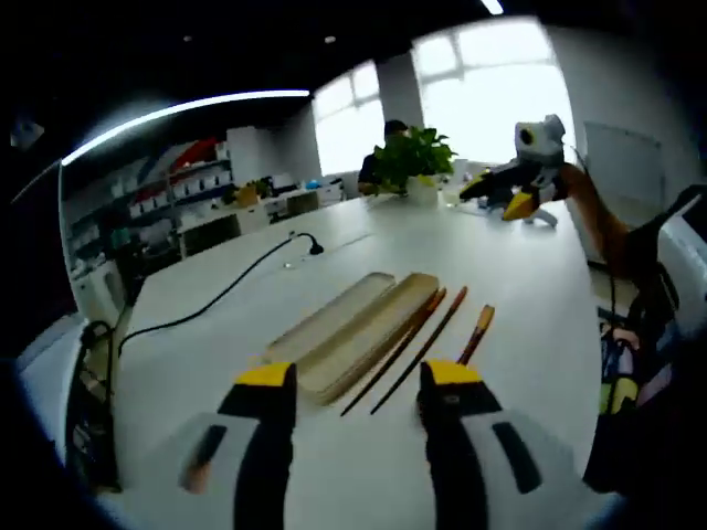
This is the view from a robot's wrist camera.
farther object (point <513, 242> | point <304, 358>):
Point <513, 242>
further back: point <386, 172> or point <259, 148>:
Point <259, 148>
further back: point <514, 294> or point <372, 391>:
Point <514, 294>
